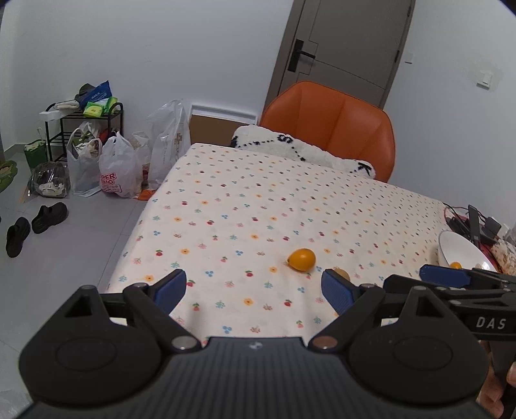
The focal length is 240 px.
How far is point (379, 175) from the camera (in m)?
0.696
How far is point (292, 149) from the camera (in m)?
0.712
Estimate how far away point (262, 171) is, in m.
0.402
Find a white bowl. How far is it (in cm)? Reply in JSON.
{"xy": [455, 248], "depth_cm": 32.2}
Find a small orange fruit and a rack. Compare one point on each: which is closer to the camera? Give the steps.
Small orange fruit: pixel (302, 261), depth ≈ 23.3 cm
Rack: pixel (63, 136), depth ≈ 140.4 cm
Depths: 23.3 < 140.4
Closer: small orange fruit
